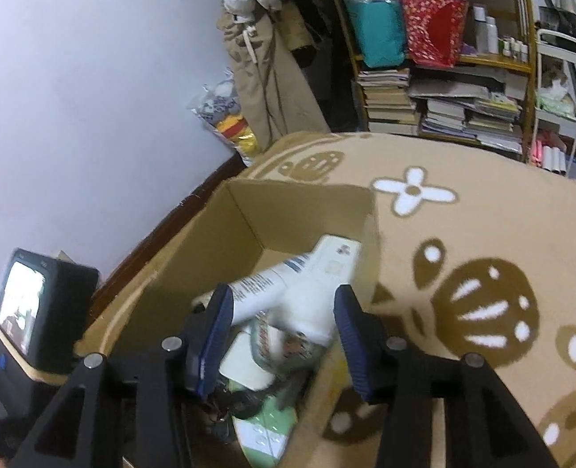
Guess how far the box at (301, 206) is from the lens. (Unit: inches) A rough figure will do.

9 inches.

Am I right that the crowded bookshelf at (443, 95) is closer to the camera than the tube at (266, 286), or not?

Nope.

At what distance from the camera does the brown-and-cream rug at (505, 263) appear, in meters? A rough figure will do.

0.21 meters.

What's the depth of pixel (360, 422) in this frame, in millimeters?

177 millimeters.

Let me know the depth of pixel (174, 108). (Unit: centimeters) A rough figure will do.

97 centimeters.

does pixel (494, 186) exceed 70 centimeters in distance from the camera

Nope.

